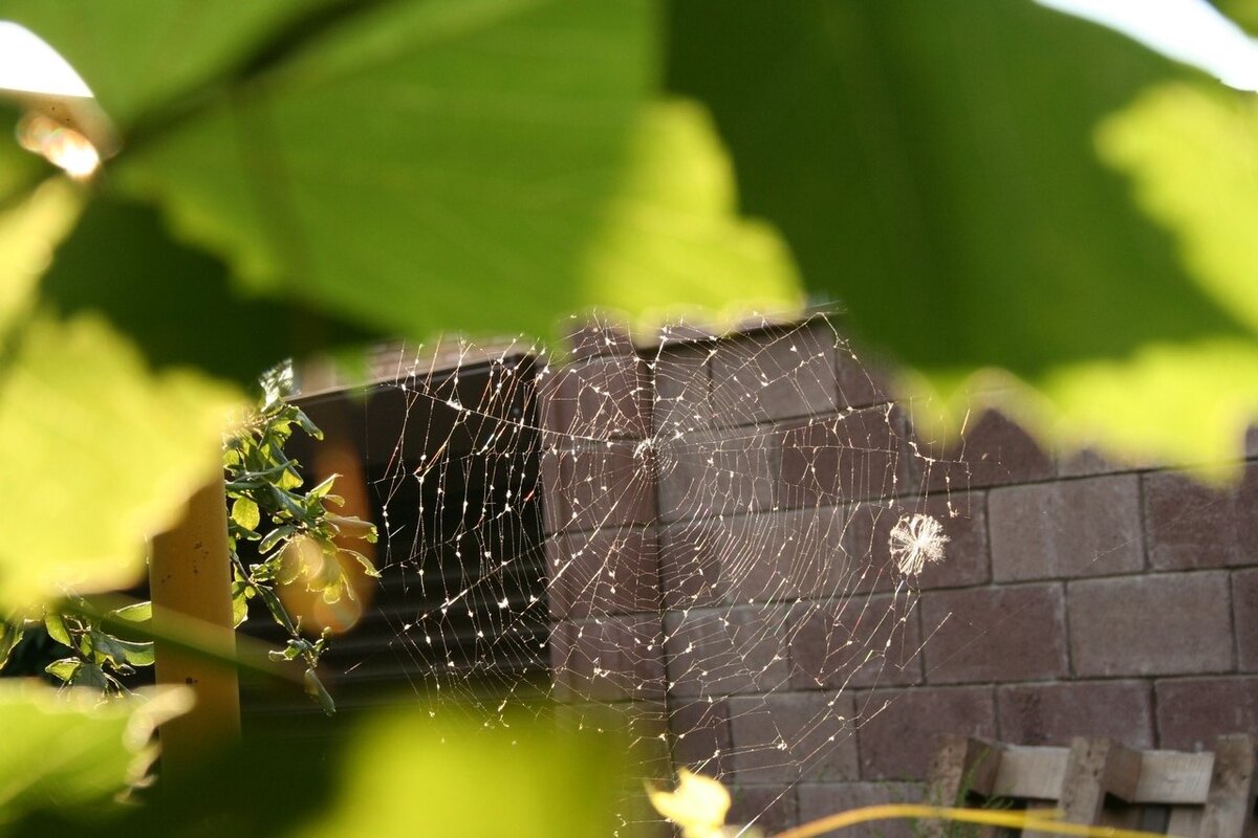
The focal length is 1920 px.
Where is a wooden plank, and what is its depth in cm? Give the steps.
Pixel: (1174, 778)
Edge pixels: (1136, 783), (1213, 769)
Apparent span = sqrt((1213 - 1136)**2 + (783 - 769)**2) = 78 px
Actual span ~ 17.8 cm
Distance from the camera = focal length * actual span / apparent span = 1920 * 17.8 / 78 = 438.2 cm
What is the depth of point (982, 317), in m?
0.84
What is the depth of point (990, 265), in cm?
84.5
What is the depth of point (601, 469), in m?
6.36
